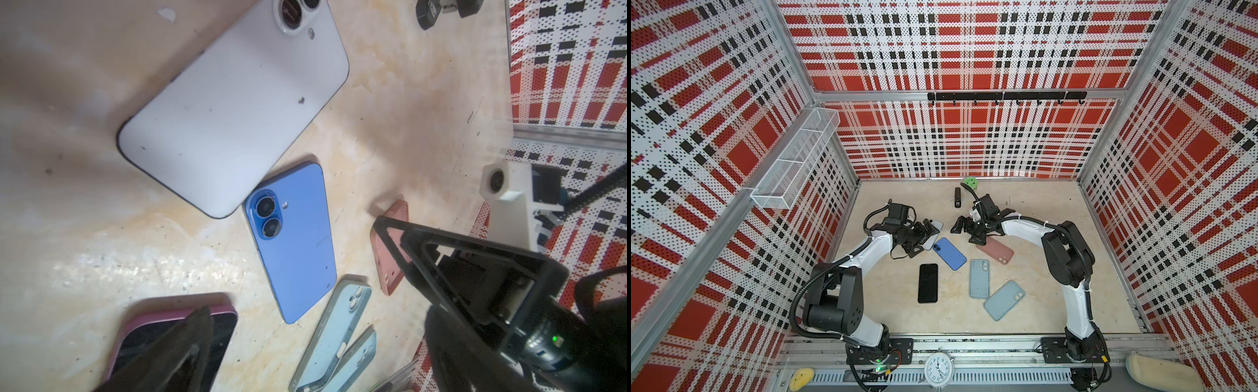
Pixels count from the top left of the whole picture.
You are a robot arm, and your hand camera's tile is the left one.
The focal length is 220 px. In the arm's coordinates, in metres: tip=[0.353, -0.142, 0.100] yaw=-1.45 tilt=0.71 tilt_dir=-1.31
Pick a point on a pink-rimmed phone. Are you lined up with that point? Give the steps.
Pink-rimmed phone: at (139, 336)
Going straight down, the gripper lands at: (232, 231)
Error right in the image ~ -0.064 m
Error up in the image ~ -0.037 m
Image right, in the arm's axes = (cos(yaw), sin(yaw)) = (cos(-1.45), sin(-1.45)) = (0.121, -0.993)
Image up, in the arm's axes = (-sin(yaw), cos(yaw)) = (0.993, 0.121)
Move = error right * image right + error up * image up = -0.064 * (0.121, -0.993) + (-0.037) * (0.993, 0.121) = (-0.044, 0.059) m
Target = tip + move = (0.353, -0.142) + (-0.044, 0.059) = (0.309, -0.083) m
Length of the move = sqrt((-0.044)**2 + 0.059**2) = 0.074 m
Lined up (within 0.02 m)? 0.074 >= 0.02, so no
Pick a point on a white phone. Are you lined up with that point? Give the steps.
White phone: at (233, 112)
Going straight down, the gripper lands at: (232, 231)
Error right in the image ~ 0.007 m
Error up in the image ~ 0.076 m
Image right, in the arm's axes = (cos(yaw), sin(yaw)) = (cos(-1.45), sin(-1.45)) = (0.121, -0.993)
Image up, in the arm's axes = (-sin(yaw), cos(yaw)) = (0.993, 0.121)
Move = error right * image right + error up * image up = 0.007 * (0.121, -0.993) + 0.076 * (0.993, 0.121) = (0.076, 0.002) m
Target = tip + move = (0.353, -0.142) + (0.076, 0.002) = (0.429, -0.140) m
Length of the move = sqrt(0.076**2 + 0.002**2) = 0.076 m
Lined up (within 0.02 m)? 0.076 >= 0.02, so no
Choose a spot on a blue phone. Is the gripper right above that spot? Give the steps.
Blue phone: at (293, 244)
Going straight down, the gripper lands at: (232, 231)
Error right in the image ~ 0.047 m
Error up in the image ~ -0.028 m
Image right, in the arm's axes = (cos(yaw), sin(yaw)) = (cos(-1.45), sin(-1.45)) = (0.121, -0.993)
Image up, in the arm's axes = (-sin(yaw), cos(yaw)) = (0.993, 0.121)
Move = error right * image right + error up * image up = 0.047 * (0.121, -0.993) + (-0.028) * (0.993, 0.121) = (-0.022, -0.050) m
Target = tip + move = (0.353, -0.142) + (-0.022, -0.050) = (0.331, -0.192) m
Length of the move = sqrt((-0.022)**2 + (-0.050)**2) = 0.055 m
Lined up (within 0.02 m)? 0.055 >= 0.02, so no
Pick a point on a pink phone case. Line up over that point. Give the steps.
Pink phone case: at (383, 260)
Going straight down, the gripper lands at: (232, 231)
Error right in the image ~ 0.208 m
Error up in the image ~ -0.124 m
Image right, in the arm's axes = (cos(yaw), sin(yaw)) = (cos(-1.45), sin(-1.45)) = (0.121, -0.993)
Image up, in the arm's axes = (-sin(yaw), cos(yaw)) = (0.993, 0.121)
Move = error right * image right + error up * image up = 0.208 * (0.121, -0.993) + (-0.124) * (0.993, 0.121) = (-0.098, -0.222) m
Target = tip + move = (0.353, -0.142) + (-0.098, -0.222) = (0.255, -0.364) m
Length of the move = sqrt((-0.098)**2 + (-0.222)**2) = 0.243 m
Lined up before the move (within 0.02 m)? 0.243 >= 0.02, so no
